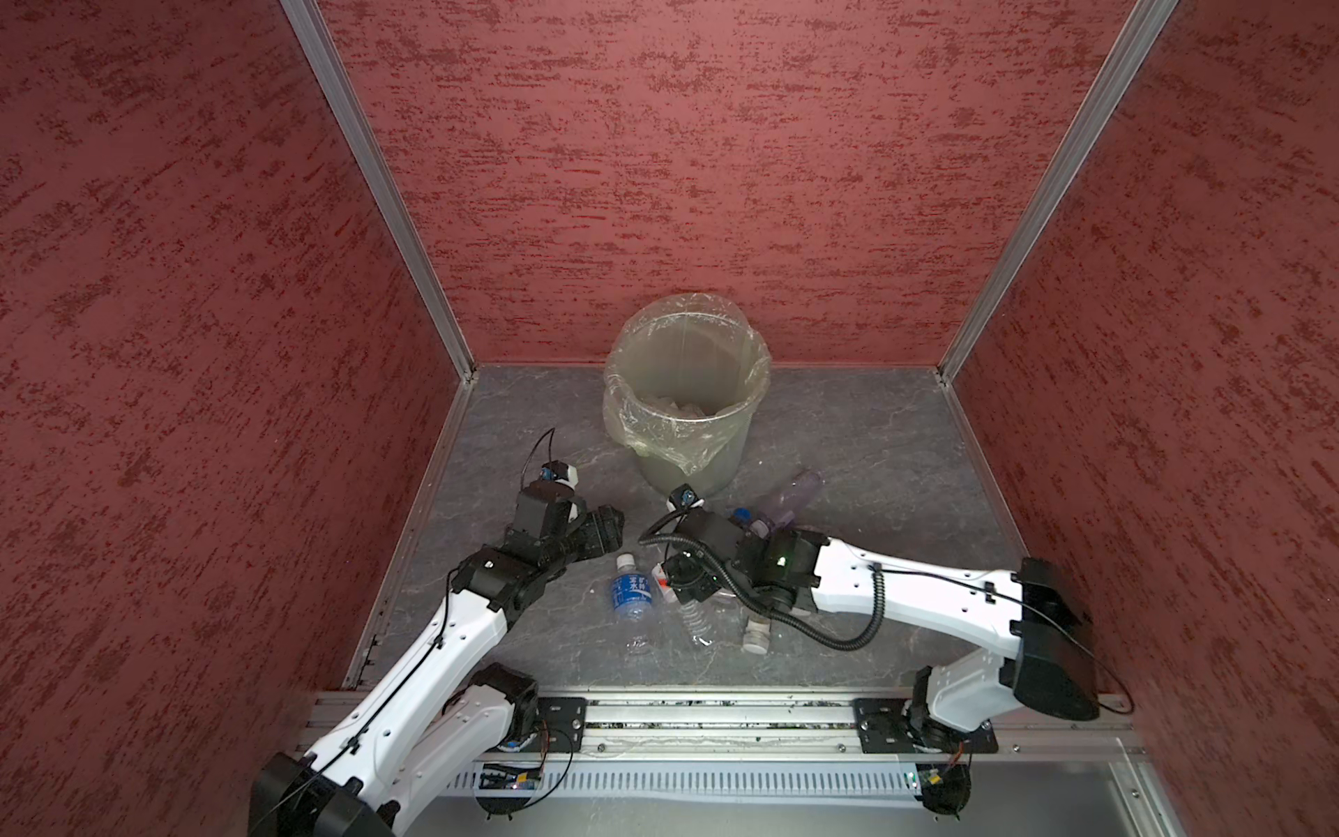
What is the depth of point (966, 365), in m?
1.21
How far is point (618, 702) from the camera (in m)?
0.79
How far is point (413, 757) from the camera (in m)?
0.52
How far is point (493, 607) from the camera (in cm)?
52.8
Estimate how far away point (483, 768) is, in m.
0.73
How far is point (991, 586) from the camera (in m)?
0.45
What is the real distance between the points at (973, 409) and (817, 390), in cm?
36.6
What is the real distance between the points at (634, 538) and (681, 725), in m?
0.32
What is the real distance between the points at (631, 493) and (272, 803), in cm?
69.1
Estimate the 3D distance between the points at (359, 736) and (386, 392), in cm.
67.9
